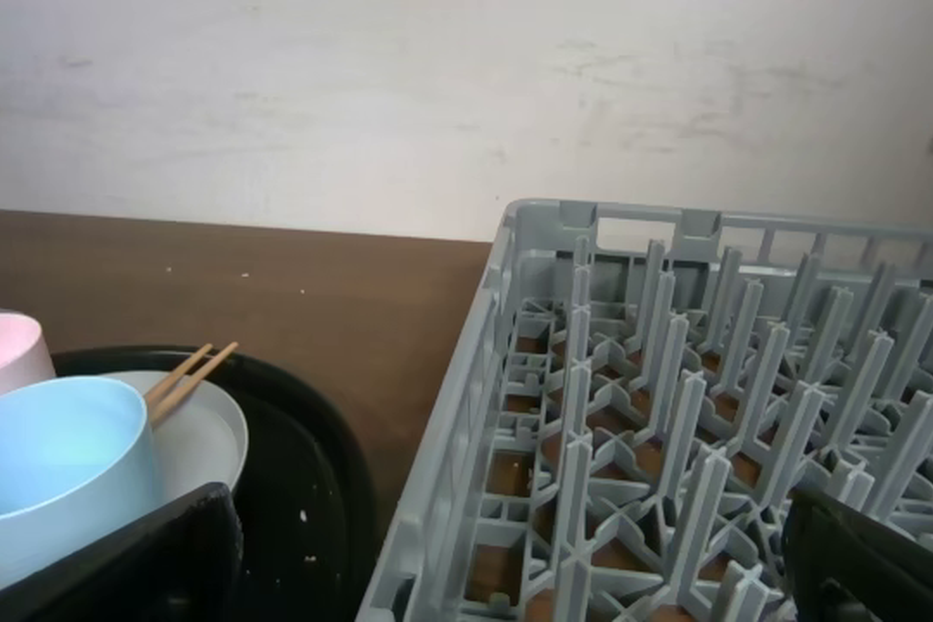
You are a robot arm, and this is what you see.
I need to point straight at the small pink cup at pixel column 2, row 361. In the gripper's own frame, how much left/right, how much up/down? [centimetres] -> left: 24.4 centimetres, then down: 6.4 centimetres
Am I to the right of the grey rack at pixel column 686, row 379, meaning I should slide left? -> nope
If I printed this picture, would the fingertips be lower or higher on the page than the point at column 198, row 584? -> higher
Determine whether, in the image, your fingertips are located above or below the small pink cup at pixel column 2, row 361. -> below
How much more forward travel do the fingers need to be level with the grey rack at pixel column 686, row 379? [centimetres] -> approx. 15.2 centimetres
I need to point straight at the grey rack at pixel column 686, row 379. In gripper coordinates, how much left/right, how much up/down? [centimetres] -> right: 8.4 centimetres, then down: 6.6 centimetres
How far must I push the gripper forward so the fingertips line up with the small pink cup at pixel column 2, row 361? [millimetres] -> approx. 161 millimetres
